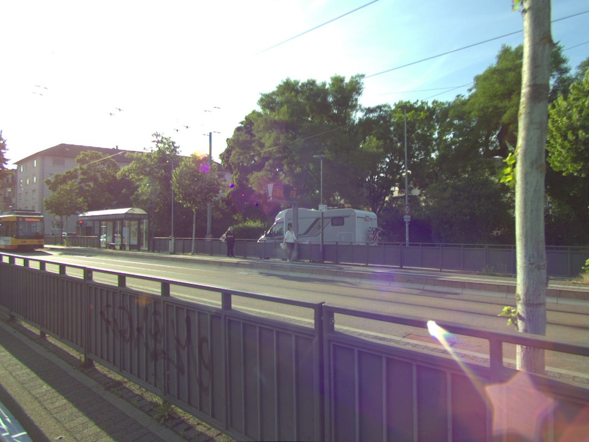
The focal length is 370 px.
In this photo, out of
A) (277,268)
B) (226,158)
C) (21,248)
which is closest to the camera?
(277,268)

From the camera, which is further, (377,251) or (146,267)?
(146,267)

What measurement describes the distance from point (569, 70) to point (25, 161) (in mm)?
87986

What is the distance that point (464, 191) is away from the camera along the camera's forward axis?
20167 mm

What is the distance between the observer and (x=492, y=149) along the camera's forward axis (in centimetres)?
1911

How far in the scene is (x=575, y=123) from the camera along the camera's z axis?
9.97m

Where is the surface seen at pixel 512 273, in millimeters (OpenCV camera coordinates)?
(6676, 1568, 11520)

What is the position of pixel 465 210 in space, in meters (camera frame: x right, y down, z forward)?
(8.76, -0.51, 19.16)

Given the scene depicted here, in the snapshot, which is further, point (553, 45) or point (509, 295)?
point (509, 295)

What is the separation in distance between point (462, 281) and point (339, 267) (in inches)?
194

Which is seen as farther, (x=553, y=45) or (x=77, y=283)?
(x=77, y=283)

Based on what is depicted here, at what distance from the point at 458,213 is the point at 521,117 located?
63.6 feet

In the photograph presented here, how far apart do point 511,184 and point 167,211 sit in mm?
31775

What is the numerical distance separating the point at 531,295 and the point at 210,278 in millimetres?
9597

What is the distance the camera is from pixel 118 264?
1927 centimetres

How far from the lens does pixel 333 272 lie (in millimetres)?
12434

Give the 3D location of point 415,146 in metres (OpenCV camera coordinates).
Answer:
(11.37, -6.82, 34.97)

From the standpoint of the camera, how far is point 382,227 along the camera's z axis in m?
17.5

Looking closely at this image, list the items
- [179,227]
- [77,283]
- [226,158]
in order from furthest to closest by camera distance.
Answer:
[226,158]
[179,227]
[77,283]

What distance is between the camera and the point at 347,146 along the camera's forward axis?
24353mm

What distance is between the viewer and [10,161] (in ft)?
43.9

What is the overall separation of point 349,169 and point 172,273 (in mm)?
13590

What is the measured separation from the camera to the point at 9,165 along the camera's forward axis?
47.3 feet
